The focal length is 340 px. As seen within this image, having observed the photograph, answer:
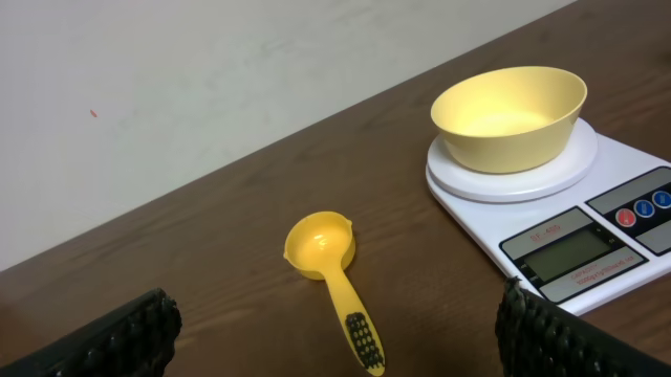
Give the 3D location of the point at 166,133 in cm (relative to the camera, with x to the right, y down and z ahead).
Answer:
(-27.7, -8.9, 54.4)

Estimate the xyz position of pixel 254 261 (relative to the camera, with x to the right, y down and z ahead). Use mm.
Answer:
(-90, 77, 362)

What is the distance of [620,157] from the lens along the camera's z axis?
270 mm

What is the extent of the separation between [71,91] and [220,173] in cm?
23.3

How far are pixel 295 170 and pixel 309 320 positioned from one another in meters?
0.255

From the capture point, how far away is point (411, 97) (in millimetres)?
547

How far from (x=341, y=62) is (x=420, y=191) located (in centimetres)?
30.3

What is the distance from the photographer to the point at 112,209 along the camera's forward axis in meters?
0.581

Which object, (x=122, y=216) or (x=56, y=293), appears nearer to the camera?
(x=56, y=293)

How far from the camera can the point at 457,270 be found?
269 mm

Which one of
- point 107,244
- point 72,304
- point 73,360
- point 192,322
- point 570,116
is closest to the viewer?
point 73,360

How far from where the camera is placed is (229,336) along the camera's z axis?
29.3 centimetres

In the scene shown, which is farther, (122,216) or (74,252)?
(122,216)

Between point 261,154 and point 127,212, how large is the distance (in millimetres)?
255

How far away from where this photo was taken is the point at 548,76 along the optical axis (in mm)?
290

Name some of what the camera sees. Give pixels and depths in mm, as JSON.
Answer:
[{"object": "yellow scoop", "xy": [330, 273], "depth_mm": 293}, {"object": "pale yellow bowl", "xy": [511, 116], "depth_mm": 318}, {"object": "white scale", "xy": [619, 194], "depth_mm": 247}]

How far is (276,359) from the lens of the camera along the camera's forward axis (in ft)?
0.853

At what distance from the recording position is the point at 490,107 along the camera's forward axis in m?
0.324
